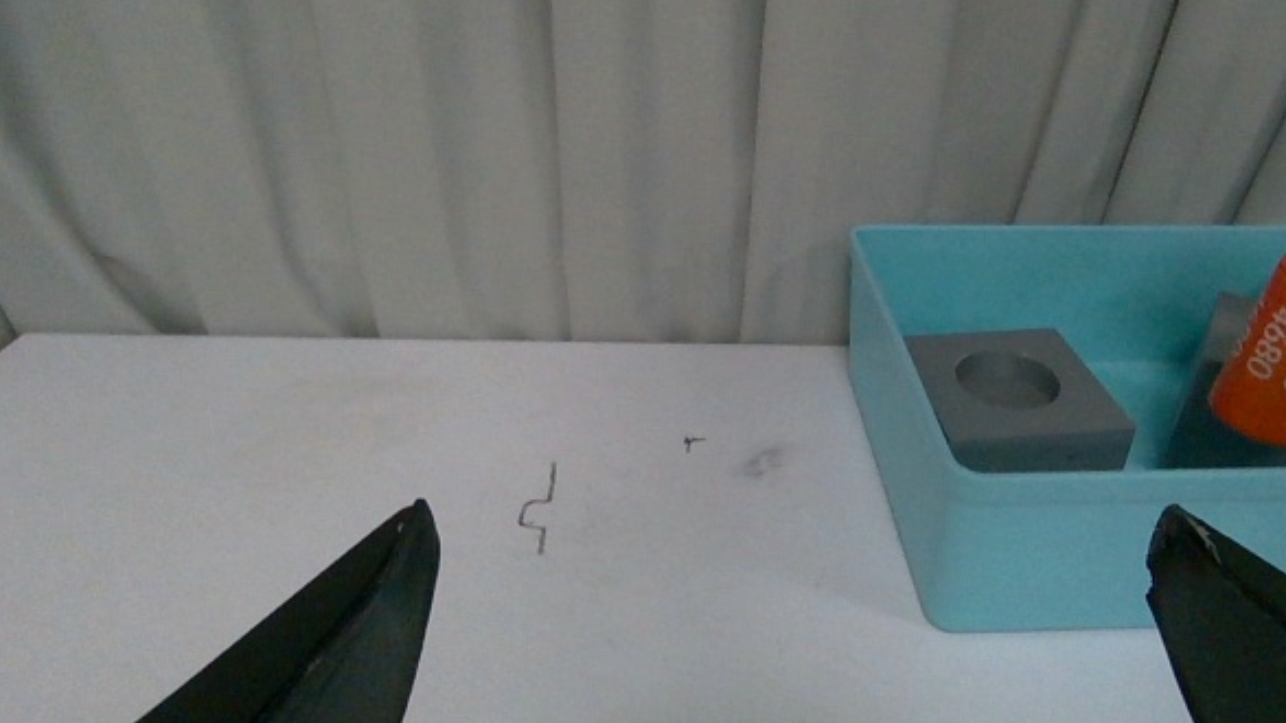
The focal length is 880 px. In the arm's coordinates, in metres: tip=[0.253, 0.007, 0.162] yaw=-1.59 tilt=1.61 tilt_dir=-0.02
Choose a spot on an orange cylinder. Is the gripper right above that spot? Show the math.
Orange cylinder: pixel (1278, 384)
Going straight down, the gripper lands: below the picture
Offset right in the picture ≈ 0.263 m
Offset up in the picture ≈ 0.261 m
Picture right, in the arm's axes = (cos(yaw), sin(yaw)) = (cos(-1.59), sin(-1.59)) = (-0.019, -1.000)
Picture up, in the arm's axes = (-sin(yaw), cos(yaw)) = (1.000, -0.019)
Move = offset right * picture right + offset up * picture up = 0.263 * (-0.019, -1.000) + 0.261 * (1.000, -0.019) = (0.256, -0.268) m
Target = tip + move = (0.253, 0.007) + (0.256, -0.268) = (0.509, -0.261) m
Distance to move = sqrt(0.256^2 + (-0.268)^2) = 0.371 m
Lined up (within 0.02 m)? 0.371 >= 0.02, so no
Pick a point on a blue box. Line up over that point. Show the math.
Blue box: pixel (1011, 553)
Going straight down, the gripper lands: below the picture
Offset right in the picture ≈ 0.130 m
Offset up in the picture ≈ 0.202 m
Picture right, in the arm's axes = (cos(yaw), sin(yaw)) = (cos(-1.59), sin(-1.59)) = (-0.019, -1.000)
Picture up, in the arm's axes = (-sin(yaw), cos(yaw)) = (1.000, -0.019)
Move = offset right * picture right + offset up * picture up = 0.130 * (-0.019, -1.000) + 0.202 * (1.000, -0.019) = (0.200, -0.134) m
Target = tip + move = (0.253, 0.007) + (0.200, -0.134) = (0.453, -0.127) m
Distance to move = sqrt(0.200^2 + (-0.134)^2) = 0.241 m
Lined up already (within 0.02 m)? 0.241 >= 0.02, so no
